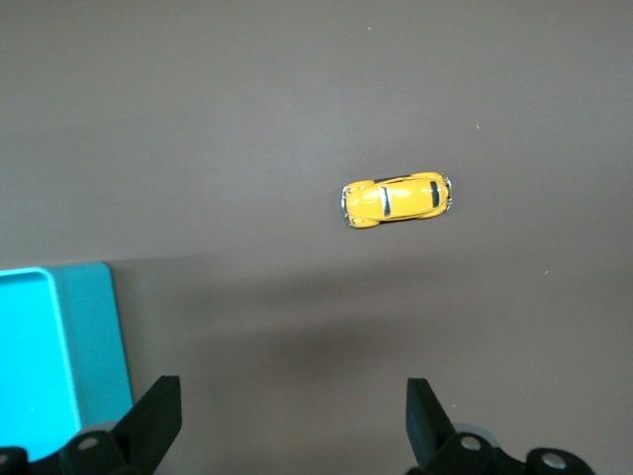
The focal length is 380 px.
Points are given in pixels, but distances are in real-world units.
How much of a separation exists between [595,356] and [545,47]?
1.124ft

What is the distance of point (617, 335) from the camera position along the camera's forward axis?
16.83 inches

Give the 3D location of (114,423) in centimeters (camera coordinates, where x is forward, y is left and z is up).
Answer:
(36.0, 19.4, -17.1)

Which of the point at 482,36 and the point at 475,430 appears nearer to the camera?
the point at 482,36

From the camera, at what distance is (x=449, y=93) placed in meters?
0.40

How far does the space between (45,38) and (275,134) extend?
0.25 meters

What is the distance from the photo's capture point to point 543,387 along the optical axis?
433 mm

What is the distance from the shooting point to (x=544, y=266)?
1.375 feet

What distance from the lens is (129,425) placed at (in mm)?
115

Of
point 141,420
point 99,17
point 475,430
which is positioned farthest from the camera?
point 475,430

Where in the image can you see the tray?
[53, 346]

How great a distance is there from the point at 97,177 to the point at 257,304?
0.713ft

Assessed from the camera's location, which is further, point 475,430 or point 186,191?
point 475,430

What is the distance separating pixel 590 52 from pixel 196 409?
0.57m

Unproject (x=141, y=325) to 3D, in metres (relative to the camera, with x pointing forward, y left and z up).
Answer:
(0.420, 0.196, -0.092)

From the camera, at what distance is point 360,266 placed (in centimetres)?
41.8

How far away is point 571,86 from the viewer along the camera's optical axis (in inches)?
15.77

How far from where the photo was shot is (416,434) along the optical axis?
5.20 inches
